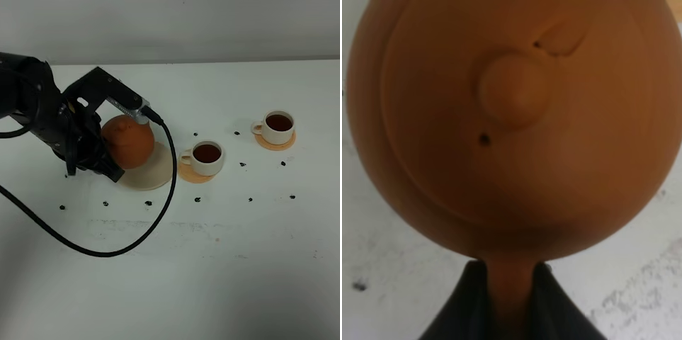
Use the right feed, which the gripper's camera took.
Q: distance camera point <351, 317>
A: 0.219 meters B: 0.132 meters
A: A
Q: distance camera point <394, 321>
A: 0.219 meters B: 0.146 meters
A: A
Q: distance camera point <435, 286>
A: 0.310 meters B: 0.219 meters
A: B
Q: distance camera point <345, 277>
A: 0.110 meters B: 0.219 meters C: 0.436 meters
A: B
Q: distance camera point <556, 306>
A: 0.179 meters B: 0.340 meters C: 0.094 meters
A: C
Q: distance camera point <367, 290>
A: 0.134 meters B: 0.081 meters C: 0.219 meters D: 0.050 meters
A: C
Q: Let me check the distance from point <367, 290> to point <394, 321>. Report lengths in m.
A: 0.021 meters.
